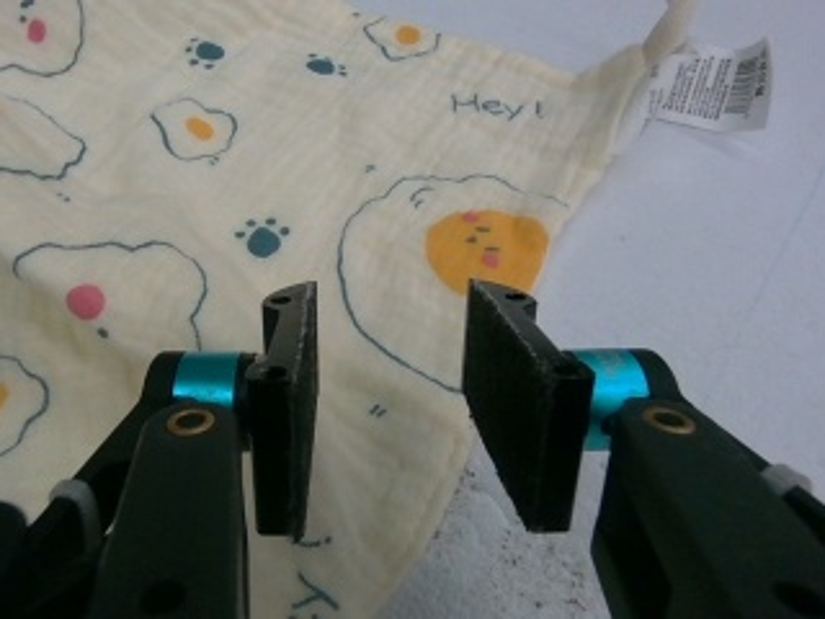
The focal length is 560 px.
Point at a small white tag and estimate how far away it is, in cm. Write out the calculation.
Location: (710, 86)
Edges: (648, 93), (769, 84)
Size in pixels = √((769 - 648)² + (93 - 84)²) = 121 px
True size ≈ 4.5 cm
Distance from the camera = focal length · true size / size in pixels = 560 · 4.5 / 121 = 20.8 cm
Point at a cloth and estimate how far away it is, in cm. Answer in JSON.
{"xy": [150, 161], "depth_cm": 18.7}
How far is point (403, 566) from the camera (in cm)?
11.9
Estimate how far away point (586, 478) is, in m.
0.115
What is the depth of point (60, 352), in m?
0.148
